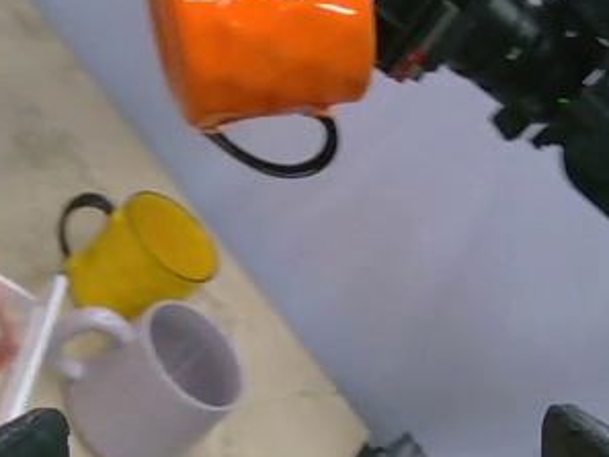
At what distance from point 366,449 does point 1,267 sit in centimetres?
41.6

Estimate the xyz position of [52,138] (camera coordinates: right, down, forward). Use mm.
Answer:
(-233, -82, 760)

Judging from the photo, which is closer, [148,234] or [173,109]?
[148,234]

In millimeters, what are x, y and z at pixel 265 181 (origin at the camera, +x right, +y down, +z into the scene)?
(-41, -50, 882)

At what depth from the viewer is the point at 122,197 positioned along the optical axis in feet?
2.561

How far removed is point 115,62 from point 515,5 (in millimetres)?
592

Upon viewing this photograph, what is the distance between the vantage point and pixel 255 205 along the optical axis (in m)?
0.889

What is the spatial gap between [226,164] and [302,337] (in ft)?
0.686

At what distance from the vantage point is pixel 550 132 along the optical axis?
0.477m

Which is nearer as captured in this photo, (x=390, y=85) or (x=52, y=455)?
(x=52, y=455)

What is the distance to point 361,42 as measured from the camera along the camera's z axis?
1.147 ft

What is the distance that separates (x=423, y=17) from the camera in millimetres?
423

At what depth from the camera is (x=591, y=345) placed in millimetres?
787

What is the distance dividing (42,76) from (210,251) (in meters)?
0.288

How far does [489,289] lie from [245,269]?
273 millimetres

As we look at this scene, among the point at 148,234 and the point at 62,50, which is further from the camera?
the point at 62,50

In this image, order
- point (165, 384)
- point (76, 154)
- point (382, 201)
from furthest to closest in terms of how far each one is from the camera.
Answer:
point (382, 201) → point (76, 154) → point (165, 384)

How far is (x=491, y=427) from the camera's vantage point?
2.760 ft

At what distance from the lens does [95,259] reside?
0.619 m

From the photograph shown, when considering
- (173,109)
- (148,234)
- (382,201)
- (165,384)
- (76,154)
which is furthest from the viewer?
(173,109)

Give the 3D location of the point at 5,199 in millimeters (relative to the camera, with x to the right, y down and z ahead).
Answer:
(-239, -22, 654)

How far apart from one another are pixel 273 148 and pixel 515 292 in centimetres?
29.9

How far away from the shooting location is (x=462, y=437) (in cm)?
85.5
